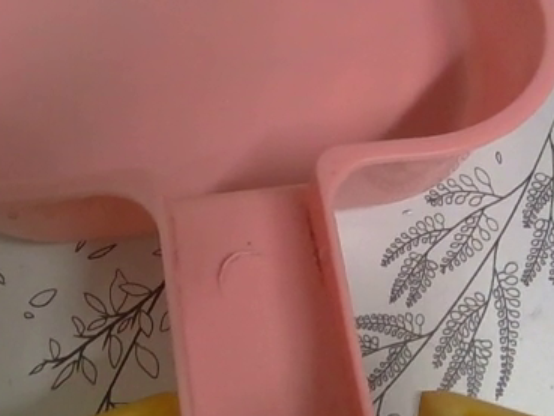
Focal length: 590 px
Report the depth value at the point at [9, 347].
Answer:
11.2 centimetres.
distance camera the point at [313, 241]
Answer:
9.2 centimetres.
Which is the closer of the two, the point at [338, 48] or the point at [98, 335]?
Answer:
The point at [98, 335].
What's the range from the camera to the point at [418, 235]?
Answer:
12.7 centimetres.
How far does the point at [535, 20] lie from the point of view of this shot?
Answer:
11.3 centimetres.
Report the depth value at the point at [464, 98].
Answer:
13.2 centimetres.
Q: distance between the point at [338, 48] and the point at [98, 335]?
Answer:
8.1 centimetres.
